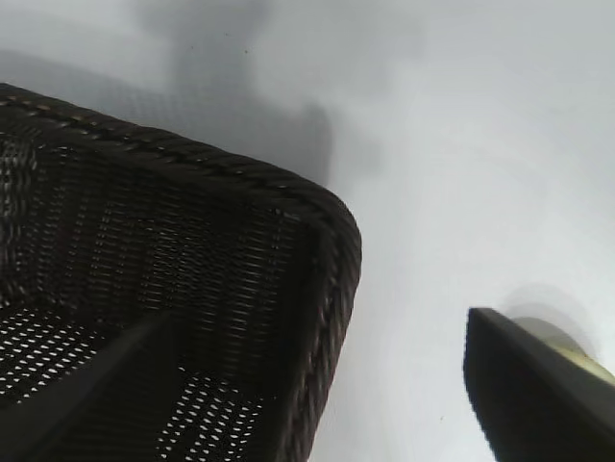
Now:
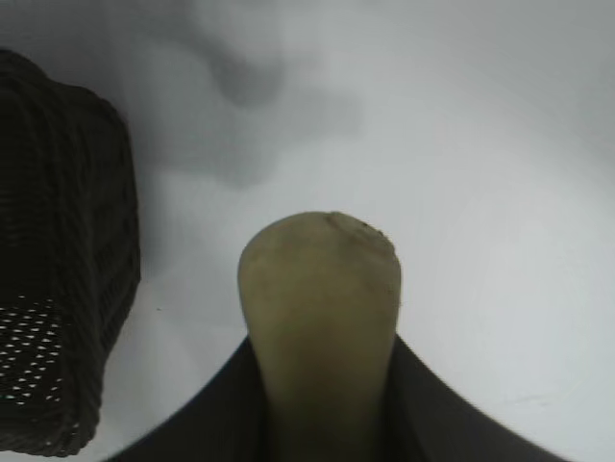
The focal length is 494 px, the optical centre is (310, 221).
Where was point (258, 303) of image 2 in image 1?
moved
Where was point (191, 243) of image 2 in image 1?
[360, 360]
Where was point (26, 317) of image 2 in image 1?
[188, 391]
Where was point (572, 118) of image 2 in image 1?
out of view
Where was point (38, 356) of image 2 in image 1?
[201, 437]
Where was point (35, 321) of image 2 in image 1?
[196, 398]
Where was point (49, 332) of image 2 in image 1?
[209, 413]
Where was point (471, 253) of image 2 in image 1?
out of view
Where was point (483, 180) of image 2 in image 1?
out of view
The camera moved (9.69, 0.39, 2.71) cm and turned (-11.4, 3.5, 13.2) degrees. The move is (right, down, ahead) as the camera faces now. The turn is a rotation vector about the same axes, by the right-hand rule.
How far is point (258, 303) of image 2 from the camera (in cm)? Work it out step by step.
Match in image 1: it moved, so can't triangulate
Depth ≈ 9.3 cm
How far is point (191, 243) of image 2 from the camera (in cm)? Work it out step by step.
Match in image 1: (360, 360)
Lens distortion: small
With the camera's turn undone = (360, 360) rotated by (11.4, -3.5, -13.2) degrees = (347, 248)
Disparity in x = 347 - 191 = 156 px
Pixels from centre = 347 - 310 = 37 px
Depth = (focal length × move right - pixels from centre × move ahead) / disparity = (494 × 9.69 - 37 × 2.71) / 156 = (4786.86 - 100.27) / 156 = 4686.59 / 156 = 30.0 cm
